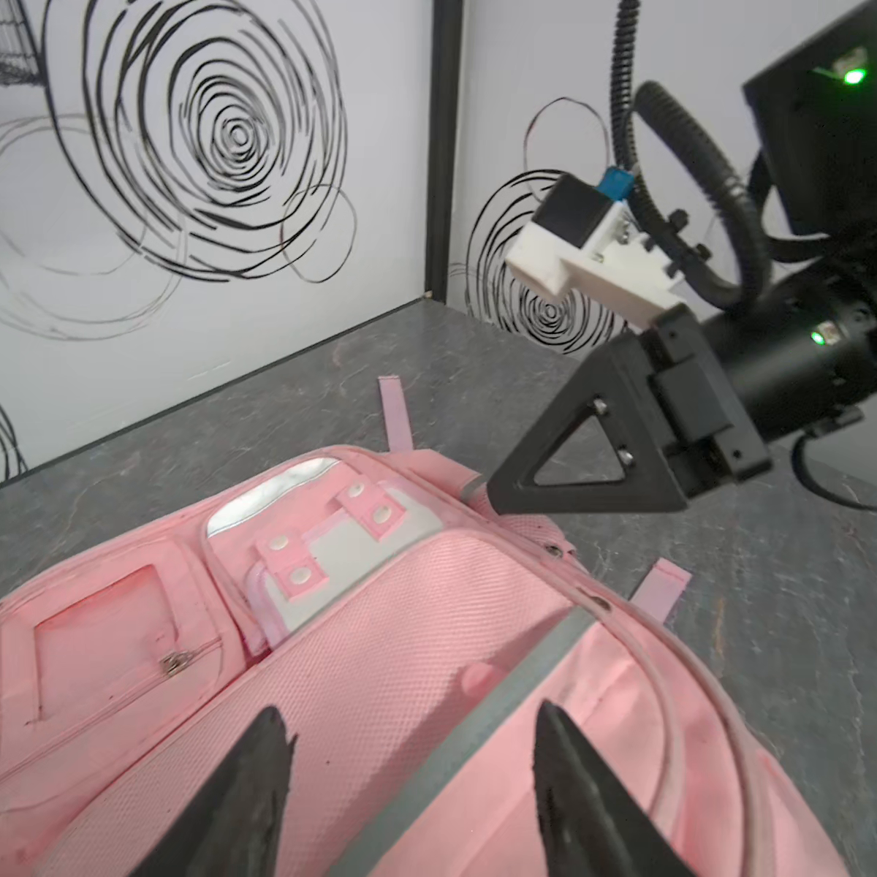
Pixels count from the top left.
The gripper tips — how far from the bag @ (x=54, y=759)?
8.3 inches
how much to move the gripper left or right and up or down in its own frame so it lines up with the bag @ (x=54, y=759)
left 6.1 inches; down 4.8 inches
